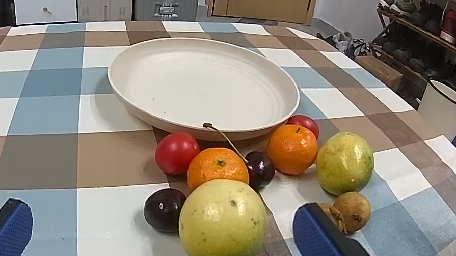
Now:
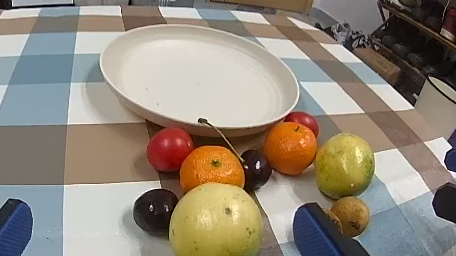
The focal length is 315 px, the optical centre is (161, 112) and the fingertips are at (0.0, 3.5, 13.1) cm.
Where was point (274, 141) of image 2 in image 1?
[276, 143]
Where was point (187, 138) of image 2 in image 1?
[194, 141]
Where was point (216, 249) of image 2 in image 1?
[223, 239]
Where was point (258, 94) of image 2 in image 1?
[260, 100]
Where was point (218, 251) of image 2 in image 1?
[226, 241]
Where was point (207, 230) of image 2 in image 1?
[214, 222]
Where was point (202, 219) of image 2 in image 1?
[209, 211]
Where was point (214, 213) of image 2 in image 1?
[221, 205]
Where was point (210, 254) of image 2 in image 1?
[217, 244]
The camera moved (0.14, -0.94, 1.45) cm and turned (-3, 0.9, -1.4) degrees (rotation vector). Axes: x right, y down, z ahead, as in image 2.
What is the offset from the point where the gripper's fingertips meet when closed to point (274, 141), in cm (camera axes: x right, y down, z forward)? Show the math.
Match in image 1: (276, 143)
Lens distortion: small
Corrected for the turn = (276, 143) rotated by (3, -0.9, 1.4) degrees = (269, 129)
Shift in y = 129 - 141 = -12 px
Pixels from centre = 129 - 112 = 17 px
Depth = (focal length × move down - pixels from centre × move ahead) / shift = (315 × (-0.94) - 17 × 1.45) / (-12) = (-296.1 - 24.65) / (-12) = -320.75 / (-12) = 26.7 cm
Right of the camera ≈ 10.1 cm
Down from the camera ≈ 2.6 cm
From the fingertips = (right, down, depth) - fingertips = (10.1, 2.6, 26.7) - (0.0, 3.5, 13.1) = (10.1, -0.9, 13.6) cm
Between the fingers? no
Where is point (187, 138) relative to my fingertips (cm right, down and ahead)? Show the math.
Match in image 1: (194, 141)
Lens distortion: small
Corrected for the turn = (194, 141) rotated by (3, -0.9, 1.4) degrees = (188, 125)
Shift in y = 125 - 138 = -13 px
Pixels from centre = 125 - 112 = 13 px
Depth = (focal length × move down - pixels from centre × move ahead) / shift = (315 × (-0.94) - 13 × 1.45) / (-13) = (-296.1 - 18.85) / (-13) = -314.95 / (-13) = 24.2 cm
Right of the camera = (x - centre x) × depth / focal length = (187 - 161) × 24.2 / 315 = 2.0 cm
Down from the camera = (y - centre y) × depth / focal length = (138 - 112) × 24.2 / 315 = 2.0 cm
From the fingertips = (right, down, depth) - fingertips = (2.0, 2.0, 24.2) - (0.0, 3.5, 13.1) = (2.0, -1.5, 11.1) cm
Between the fingers? no
